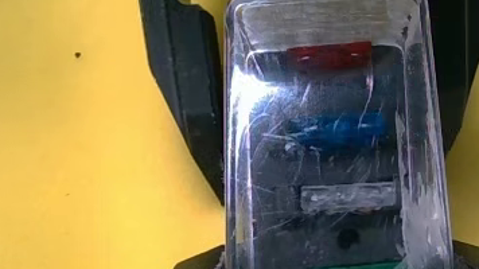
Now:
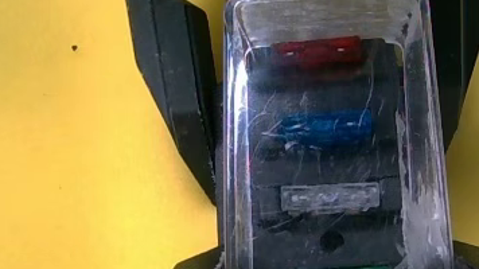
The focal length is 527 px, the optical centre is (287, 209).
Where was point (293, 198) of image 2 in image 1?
[313, 197]
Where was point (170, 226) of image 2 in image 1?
[178, 229]
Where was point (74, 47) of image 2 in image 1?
[77, 54]
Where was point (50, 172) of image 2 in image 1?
[57, 178]
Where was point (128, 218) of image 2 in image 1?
[136, 222]
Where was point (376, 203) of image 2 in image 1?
[390, 202]
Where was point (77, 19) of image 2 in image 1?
[80, 26]
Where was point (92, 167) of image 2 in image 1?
[99, 172]
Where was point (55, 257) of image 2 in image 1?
[64, 262]
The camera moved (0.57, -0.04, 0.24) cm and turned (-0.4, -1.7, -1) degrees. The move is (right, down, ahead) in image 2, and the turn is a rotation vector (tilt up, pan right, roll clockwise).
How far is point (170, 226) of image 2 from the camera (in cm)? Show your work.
Same point in image 1: (178, 229)
Lens distortion: small
With the camera's turn undone = (178, 229) rotated by (0.4, 1.7, 1) degrees = (194, 223)
Parallax in x = 194 − 170 = 24 px
Pixels from centre = 194 − 287 = -93 px
Depth = (focal length × move right − pixels from centre × move ahead) / parallax = (527 × 0.57 − (-93) × 0.24) / 24 = (300.39 − (-22.32)) / 24 = 322.71 / 24 = 13.4 cm
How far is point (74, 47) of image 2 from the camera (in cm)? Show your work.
Same point in image 1: (77, 54)
Lens distortion: small
With the camera's turn undone = (77, 54) rotated by (0.4, 1.7, 1) degrees = (97, 48)
Parallax in x = 97 − 74 = 23 px
Pixels from centre = 97 − 287 = -190 px
Depth = (focal length × move right − pixels from centre × move ahead) / parallax = (527 × 0.57 − (-190) × 0.24) / 23 = (300.39 − (-45.6)) / 23 = 345.99 / 23 = 15.0 cm
